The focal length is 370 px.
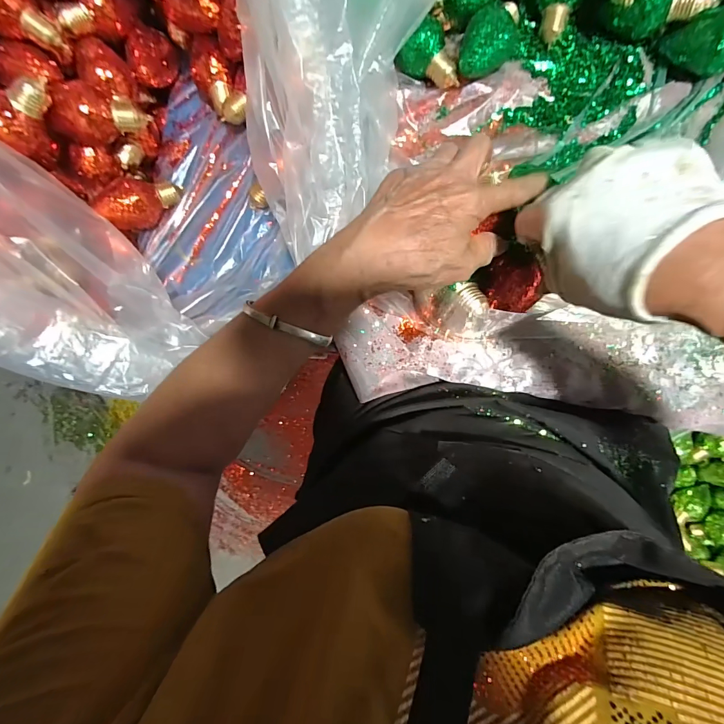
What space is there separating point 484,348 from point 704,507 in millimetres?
604

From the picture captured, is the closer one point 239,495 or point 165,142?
point 165,142

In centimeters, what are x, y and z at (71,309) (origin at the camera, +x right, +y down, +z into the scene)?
(-26.2, -4.7, 33.6)

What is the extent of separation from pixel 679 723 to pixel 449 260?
214 millimetres

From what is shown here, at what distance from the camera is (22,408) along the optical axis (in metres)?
1.249

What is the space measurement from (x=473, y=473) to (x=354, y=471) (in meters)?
0.105

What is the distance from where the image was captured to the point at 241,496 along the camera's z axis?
1145mm

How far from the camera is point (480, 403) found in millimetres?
366

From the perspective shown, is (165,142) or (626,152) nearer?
(626,152)

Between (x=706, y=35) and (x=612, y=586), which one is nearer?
(x=612, y=586)

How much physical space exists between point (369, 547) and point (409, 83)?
0.456 metres

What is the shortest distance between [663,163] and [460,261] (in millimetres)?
105

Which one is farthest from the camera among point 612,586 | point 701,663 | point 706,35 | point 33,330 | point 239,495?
point 239,495

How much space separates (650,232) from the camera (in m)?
0.171

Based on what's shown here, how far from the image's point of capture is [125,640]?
0.486ft

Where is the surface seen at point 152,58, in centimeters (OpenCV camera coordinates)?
(-22.9, -33.1, 40.8)

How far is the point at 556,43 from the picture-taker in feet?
1.315

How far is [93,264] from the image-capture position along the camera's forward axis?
373 millimetres

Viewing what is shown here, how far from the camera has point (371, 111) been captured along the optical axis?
368 mm

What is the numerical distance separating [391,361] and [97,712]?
31.7 centimetres

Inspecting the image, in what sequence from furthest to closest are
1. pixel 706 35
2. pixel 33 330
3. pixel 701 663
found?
pixel 706 35, pixel 33 330, pixel 701 663

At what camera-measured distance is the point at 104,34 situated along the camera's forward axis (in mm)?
398

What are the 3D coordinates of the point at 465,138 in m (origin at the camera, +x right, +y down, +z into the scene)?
(0.115, -0.250, 0.417)
